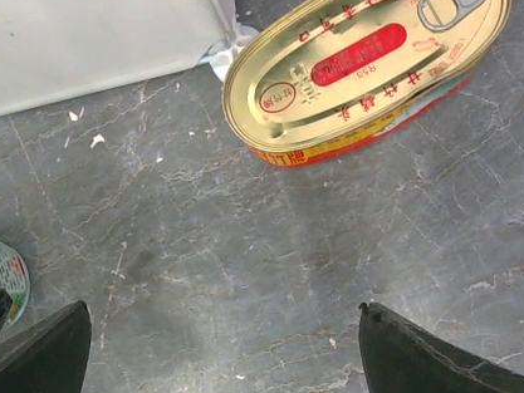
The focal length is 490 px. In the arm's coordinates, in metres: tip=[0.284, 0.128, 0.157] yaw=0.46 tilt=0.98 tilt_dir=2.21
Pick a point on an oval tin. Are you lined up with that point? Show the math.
Oval tin: at (367, 53)
Where the gripper would land if lowered vertically: (288, 308)
Gap right in the picture: about 0.047 m
Gap up in the picture: about 0.129 m
Picture right, in the arm's axes = (cos(yaw), sin(yaw)) = (cos(0.46), sin(0.46)) = (0.896, 0.444)
Picture up, in the arm's axes = (-sin(yaw), cos(yaw)) = (-0.444, 0.896)
Move = gap right * picture right + gap up * picture up = 0.047 * (0.896, 0.444) + 0.129 * (-0.444, 0.896) = (-0.015, 0.136) m
New position = tip + move = (0.284, 0.128) + (-0.015, 0.136) = (0.269, 0.264) m
Length of the move = sqrt((-0.015)^2 + 0.136^2) = 0.137 m
Lined up (within 0.02 m)? 0.137 >= 0.02, so no
